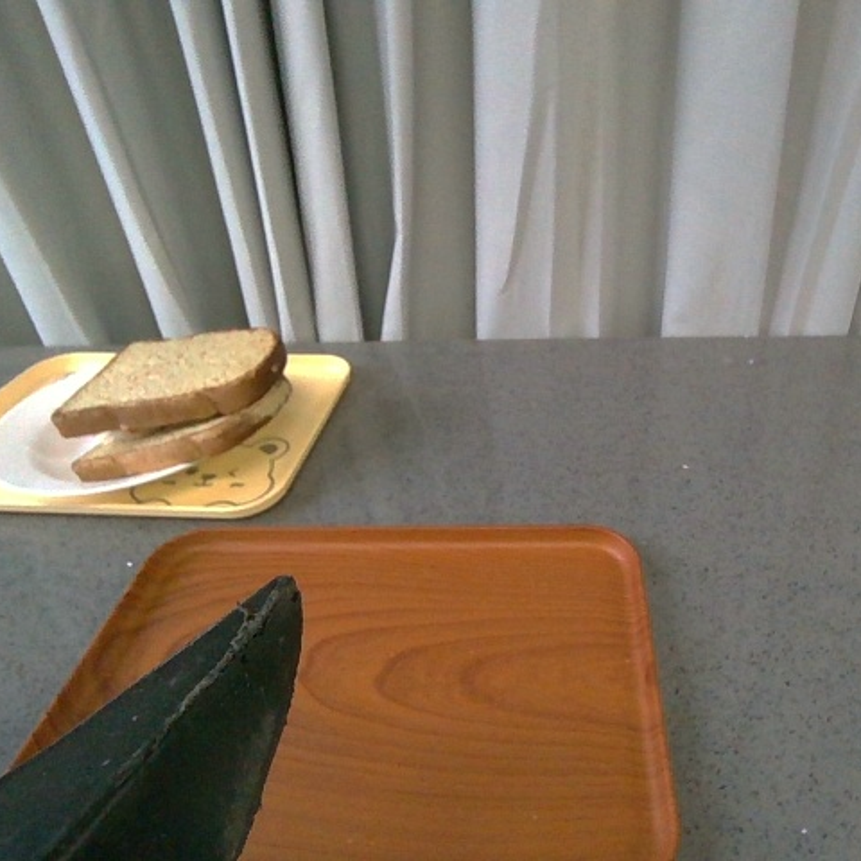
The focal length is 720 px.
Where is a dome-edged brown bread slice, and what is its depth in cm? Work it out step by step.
Location: (208, 375)
Edges: (72, 395), (284, 366)
Size in the image = sqrt((284 - 72)**2 + (395 - 366)**2) = 214 px
Actual size ~ 14.9 cm
Depth = focal length * actual size / size in the image = 720 * 14.9 / 214 = 50.1 cm
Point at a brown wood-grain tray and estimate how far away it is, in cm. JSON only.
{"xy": [476, 716], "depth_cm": 35.4}
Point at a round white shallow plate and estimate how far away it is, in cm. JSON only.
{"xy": [26, 456], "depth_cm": 55.2}
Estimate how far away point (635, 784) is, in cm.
32.3
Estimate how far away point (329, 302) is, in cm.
69.1
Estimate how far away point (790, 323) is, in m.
0.686
